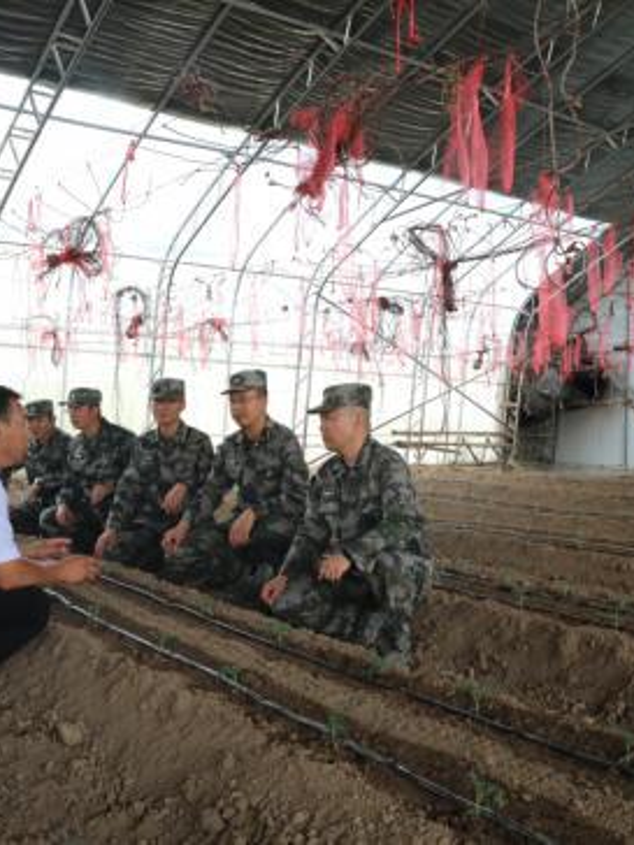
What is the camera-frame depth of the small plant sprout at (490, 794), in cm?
225.1
